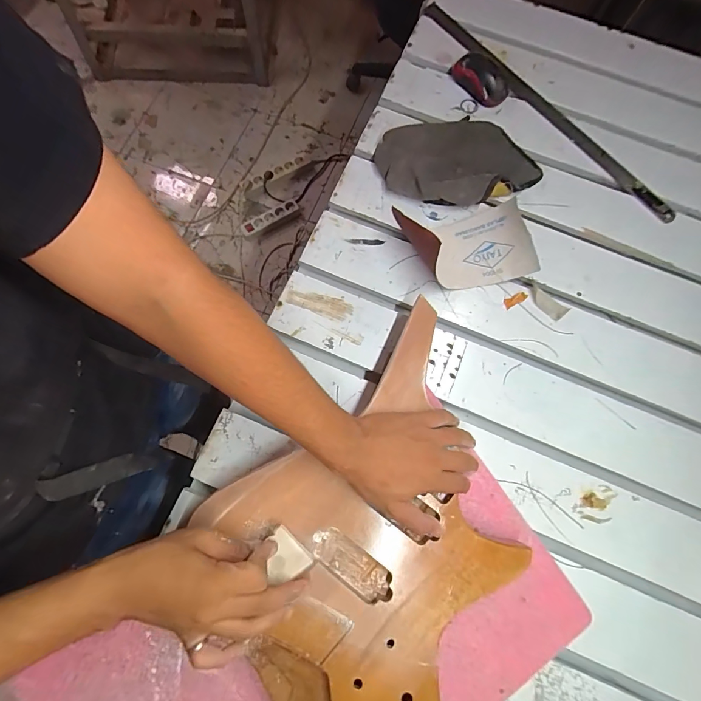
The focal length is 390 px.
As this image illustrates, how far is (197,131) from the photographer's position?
60.62 inches

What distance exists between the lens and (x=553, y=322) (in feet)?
1.717

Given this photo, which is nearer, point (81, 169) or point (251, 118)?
point (81, 169)

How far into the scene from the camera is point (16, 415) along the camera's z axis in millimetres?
262

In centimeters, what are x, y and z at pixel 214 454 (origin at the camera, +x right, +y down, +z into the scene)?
(-16.7, 12.7, 47.3)

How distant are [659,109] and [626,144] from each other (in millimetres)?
82

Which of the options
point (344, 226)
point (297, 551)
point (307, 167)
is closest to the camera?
point (297, 551)

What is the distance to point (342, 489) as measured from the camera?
41.4cm

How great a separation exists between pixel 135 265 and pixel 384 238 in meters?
0.386

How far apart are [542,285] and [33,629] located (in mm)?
634

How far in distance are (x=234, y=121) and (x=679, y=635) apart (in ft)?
6.192

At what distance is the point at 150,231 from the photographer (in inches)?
9.06

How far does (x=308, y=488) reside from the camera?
41.5cm

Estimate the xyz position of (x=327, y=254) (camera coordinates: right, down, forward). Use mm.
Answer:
(-33, -135, 545)

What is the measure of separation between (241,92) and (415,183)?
1406 millimetres

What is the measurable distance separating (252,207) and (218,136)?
351mm

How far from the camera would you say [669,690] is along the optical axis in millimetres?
424

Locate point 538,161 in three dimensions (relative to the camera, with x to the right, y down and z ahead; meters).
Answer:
(0.283, -0.284, 0.583)

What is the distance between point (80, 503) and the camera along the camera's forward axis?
1.299 ft

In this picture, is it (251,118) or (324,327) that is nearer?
(324,327)

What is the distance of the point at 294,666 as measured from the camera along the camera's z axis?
385 millimetres

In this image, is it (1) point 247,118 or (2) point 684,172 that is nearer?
(2) point 684,172

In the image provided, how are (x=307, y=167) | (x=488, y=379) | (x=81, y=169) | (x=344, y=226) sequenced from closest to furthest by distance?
(x=81, y=169), (x=488, y=379), (x=344, y=226), (x=307, y=167)
